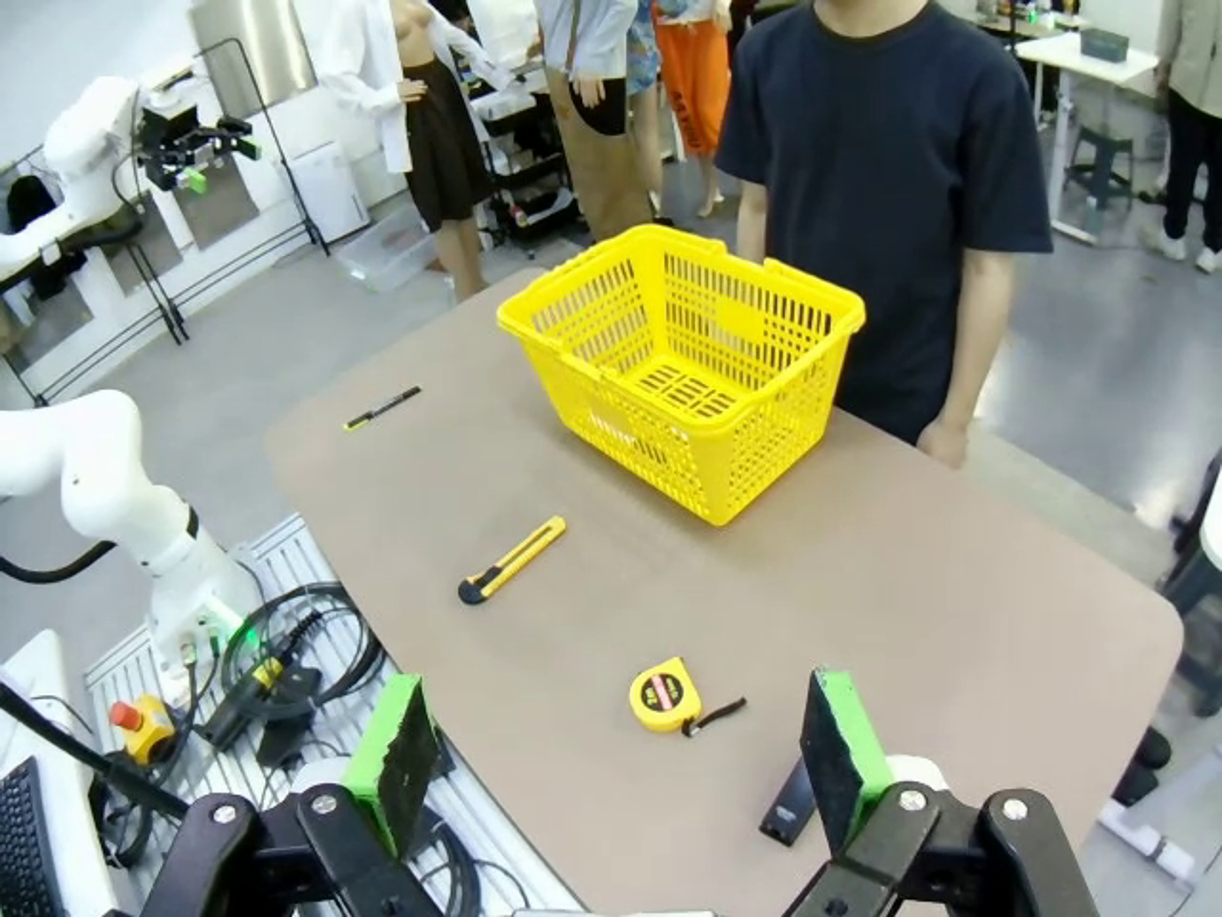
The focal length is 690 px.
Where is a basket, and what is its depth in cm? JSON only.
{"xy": [680, 363], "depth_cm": 93.8}
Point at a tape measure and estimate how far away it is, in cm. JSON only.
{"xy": [669, 694], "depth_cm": 60.0}
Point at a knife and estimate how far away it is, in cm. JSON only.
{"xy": [510, 560], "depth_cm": 75.6}
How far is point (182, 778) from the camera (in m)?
0.779
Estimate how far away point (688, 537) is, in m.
0.745
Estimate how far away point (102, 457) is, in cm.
69.0
